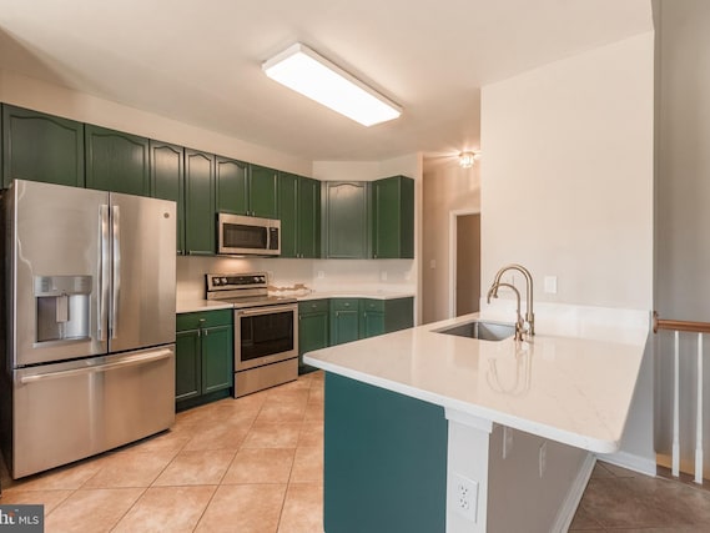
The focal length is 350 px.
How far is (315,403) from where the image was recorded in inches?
121

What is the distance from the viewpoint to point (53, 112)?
2.71m

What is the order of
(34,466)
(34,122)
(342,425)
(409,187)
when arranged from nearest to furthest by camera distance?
(342,425)
(34,466)
(34,122)
(409,187)

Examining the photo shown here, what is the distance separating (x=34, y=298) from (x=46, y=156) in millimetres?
1091

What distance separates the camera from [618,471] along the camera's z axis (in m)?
2.14

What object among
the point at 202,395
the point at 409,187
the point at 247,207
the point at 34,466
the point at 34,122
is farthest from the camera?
the point at 409,187

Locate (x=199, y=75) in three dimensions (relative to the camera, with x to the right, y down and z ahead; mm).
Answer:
(-1130, -1384, 2553)

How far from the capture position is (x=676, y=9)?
8.38ft

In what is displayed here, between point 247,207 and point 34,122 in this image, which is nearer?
point 34,122

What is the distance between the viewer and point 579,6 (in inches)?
72.4

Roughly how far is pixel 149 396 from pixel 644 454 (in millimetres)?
3198

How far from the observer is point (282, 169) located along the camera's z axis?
14.3ft

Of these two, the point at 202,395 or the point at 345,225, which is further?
the point at 345,225

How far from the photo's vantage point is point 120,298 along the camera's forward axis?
2270mm

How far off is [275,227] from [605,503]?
3442mm

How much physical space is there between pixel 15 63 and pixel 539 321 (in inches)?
157

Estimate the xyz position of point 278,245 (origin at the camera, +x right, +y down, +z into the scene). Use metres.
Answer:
(-0.85, -0.24, 3.93)

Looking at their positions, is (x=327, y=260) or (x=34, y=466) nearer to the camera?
(x=34, y=466)

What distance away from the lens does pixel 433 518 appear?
1.11m

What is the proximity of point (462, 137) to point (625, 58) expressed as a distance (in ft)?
5.84

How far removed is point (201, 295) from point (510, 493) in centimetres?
324

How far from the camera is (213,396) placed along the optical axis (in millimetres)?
3130

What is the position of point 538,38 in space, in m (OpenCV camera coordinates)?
(1.10, -1.37, 2.10)
